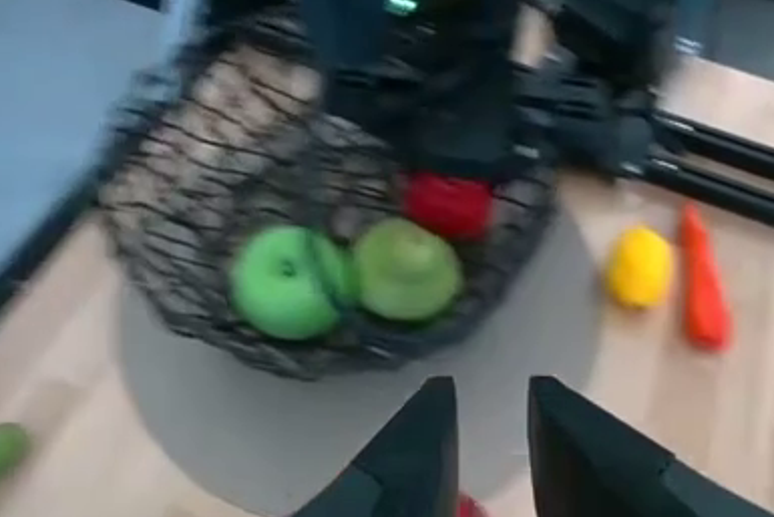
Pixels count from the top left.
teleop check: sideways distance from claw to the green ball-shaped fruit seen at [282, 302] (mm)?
left 113

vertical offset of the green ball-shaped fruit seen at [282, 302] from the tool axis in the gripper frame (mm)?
down 95

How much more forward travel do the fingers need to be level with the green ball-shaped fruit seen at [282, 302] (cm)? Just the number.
30.0

